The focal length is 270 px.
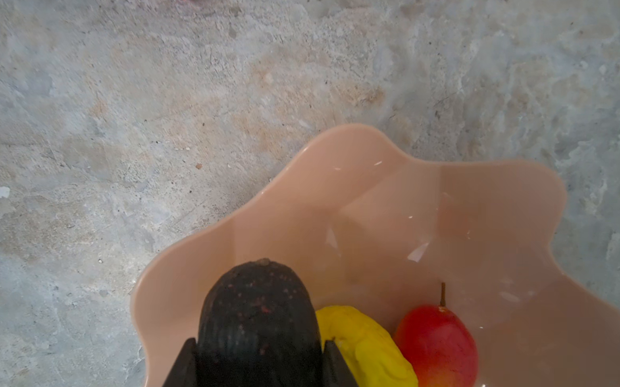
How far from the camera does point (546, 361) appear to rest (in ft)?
0.531

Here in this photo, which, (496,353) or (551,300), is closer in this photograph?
(551,300)

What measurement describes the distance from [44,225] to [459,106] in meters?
0.281

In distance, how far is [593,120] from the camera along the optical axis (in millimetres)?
222

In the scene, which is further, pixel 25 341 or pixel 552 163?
pixel 552 163

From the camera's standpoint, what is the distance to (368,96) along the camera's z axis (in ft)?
0.609

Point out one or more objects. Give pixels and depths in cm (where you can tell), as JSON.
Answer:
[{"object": "bumpy yellow fruit", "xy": [368, 349], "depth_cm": 13.7}, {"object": "mango", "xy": [438, 349], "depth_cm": 15.3}, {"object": "peach-pink fruit bowl", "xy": [401, 204]}, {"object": "dark avocado-like fruit", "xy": [257, 307], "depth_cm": 7.6}]

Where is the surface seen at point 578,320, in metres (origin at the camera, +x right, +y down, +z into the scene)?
(0.135, 0.060, 0.152)

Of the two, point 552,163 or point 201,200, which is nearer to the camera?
point 201,200

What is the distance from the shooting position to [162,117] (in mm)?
158

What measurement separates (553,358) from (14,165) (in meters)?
0.325

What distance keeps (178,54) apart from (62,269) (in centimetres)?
14.4

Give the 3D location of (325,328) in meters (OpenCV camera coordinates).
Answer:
(0.007, 0.069, 0.147)

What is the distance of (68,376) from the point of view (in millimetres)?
148

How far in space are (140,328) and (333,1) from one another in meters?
0.210

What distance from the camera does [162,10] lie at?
0.157 m

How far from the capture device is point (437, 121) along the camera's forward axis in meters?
0.196

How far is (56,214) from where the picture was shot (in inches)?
5.73
